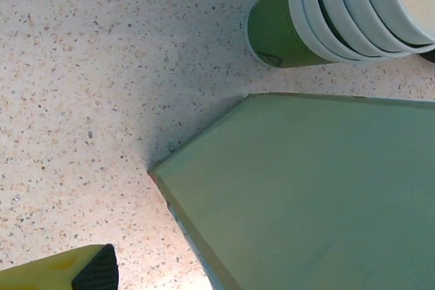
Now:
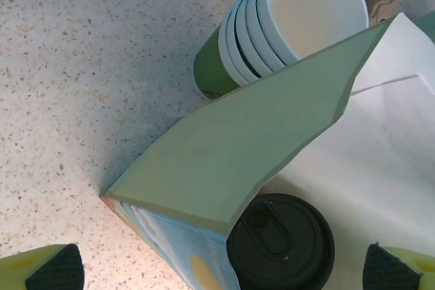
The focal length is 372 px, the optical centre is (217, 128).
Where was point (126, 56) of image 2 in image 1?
[168, 5]
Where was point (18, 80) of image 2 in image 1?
[42, 29]
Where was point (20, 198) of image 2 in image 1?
[44, 168]
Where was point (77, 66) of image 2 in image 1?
[111, 15]
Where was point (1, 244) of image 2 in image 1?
[22, 219]
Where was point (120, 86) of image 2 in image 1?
[160, 41]
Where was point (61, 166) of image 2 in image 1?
[90, 134]
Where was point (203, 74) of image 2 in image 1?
[261, 32]
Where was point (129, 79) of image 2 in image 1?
[171, 34]
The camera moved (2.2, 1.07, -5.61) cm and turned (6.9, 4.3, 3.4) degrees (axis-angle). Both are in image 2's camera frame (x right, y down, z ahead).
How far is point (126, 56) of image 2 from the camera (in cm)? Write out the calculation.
In image 1: (168, 5)
Lens distortion: small
Corrected for the turn = (168, 5) rotated by (-6.9, -4.3, -3.4) degrees = (135, 56)
Shift in x = 135 - 126 = 9 px, too small to triangulate
Estimated depth: about 36.7 cm
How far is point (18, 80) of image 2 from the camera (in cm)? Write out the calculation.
In image 1: (42, 29)
Lens distortion: small
Corrected for the turn = (42, 29) rotated by (-6.9, -4.3, -3.4) degrees = (7, 84)
Shift in x = 7 - 18 = -11 px
Pixels from centre = 7 - 217 = -210 px
Depth = (focal length * move right - pixels from centre * move ahead) / shift = (372 * 2.2 - (-210) * (-5.61)) / (-11) = (818.4 - 1178.1) / (-11) = -359.7 / (-11) = 32.7 cm
